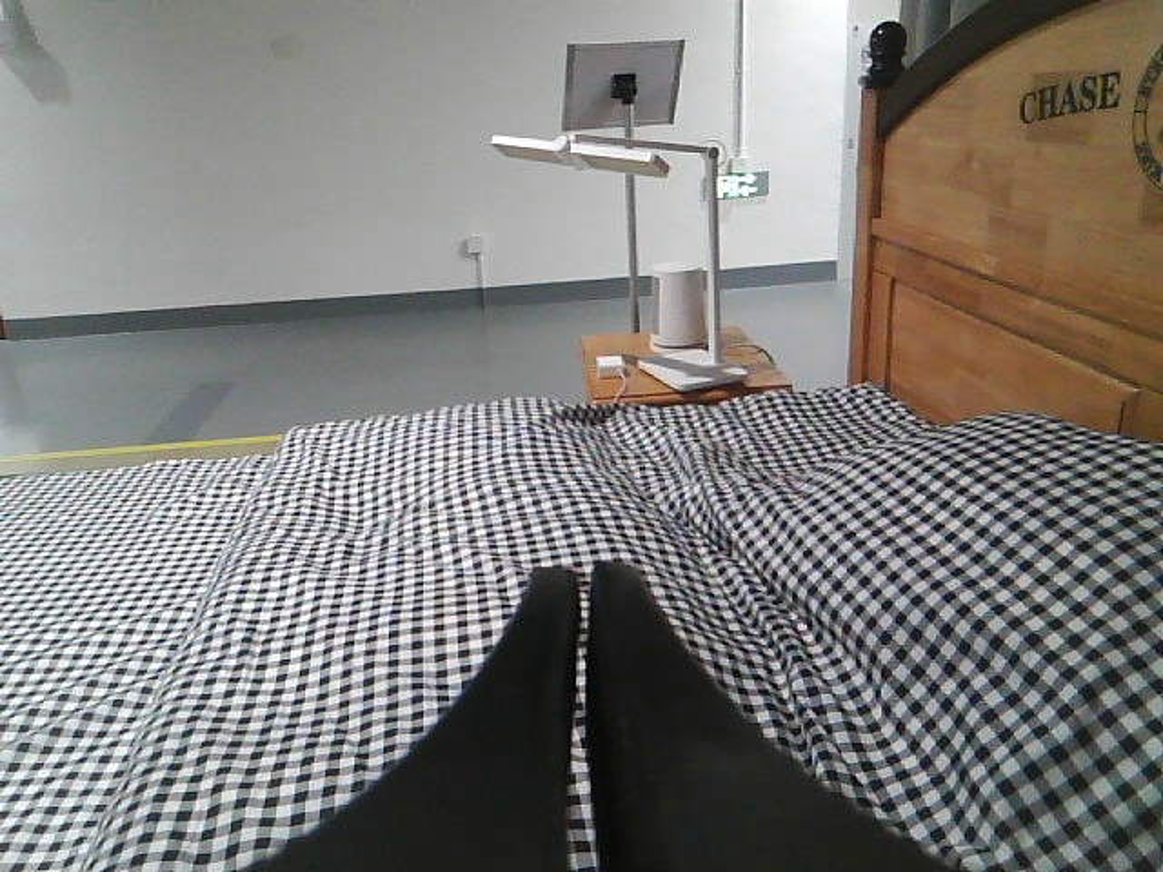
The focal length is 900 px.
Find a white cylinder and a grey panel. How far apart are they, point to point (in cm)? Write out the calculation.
White cylinder: at (676, 302), depth ≈ 197.2 cm
Grey panel: at (622, 82), depth ≈ 214.0 cm
Gap across the image ≈ 55.2 cm
Depth gap = 214.0 − 197.2 = 16.8 cm
Total distance = √(gap across the image² + depth gap²) = √(55.2² + 16.8²) = 57.7 cm
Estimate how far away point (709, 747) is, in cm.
7.6
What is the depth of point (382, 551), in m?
1.06
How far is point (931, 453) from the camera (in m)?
0.94
